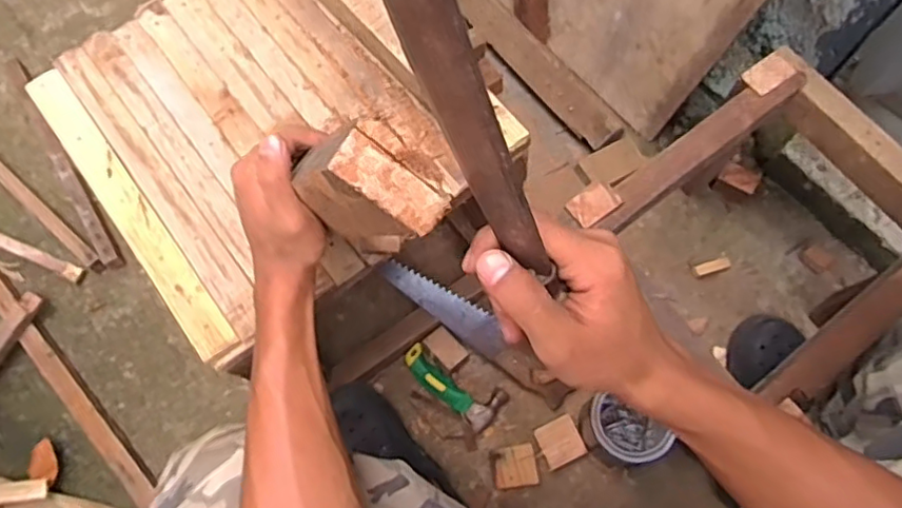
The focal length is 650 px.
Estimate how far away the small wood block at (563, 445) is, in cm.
92.2
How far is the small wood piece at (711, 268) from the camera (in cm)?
101.0
